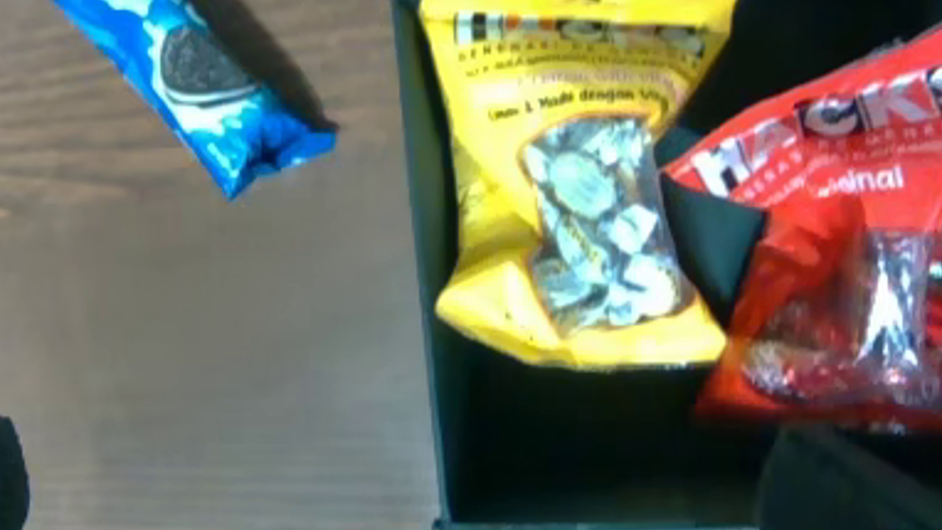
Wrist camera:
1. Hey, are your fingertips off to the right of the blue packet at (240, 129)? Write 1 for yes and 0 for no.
1
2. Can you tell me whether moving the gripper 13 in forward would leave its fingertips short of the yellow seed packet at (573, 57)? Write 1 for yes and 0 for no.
0
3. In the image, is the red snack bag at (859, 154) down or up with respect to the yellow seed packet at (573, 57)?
Down
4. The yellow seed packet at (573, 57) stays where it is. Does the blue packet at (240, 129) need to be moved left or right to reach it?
Right
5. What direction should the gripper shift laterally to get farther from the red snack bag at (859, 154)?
Left
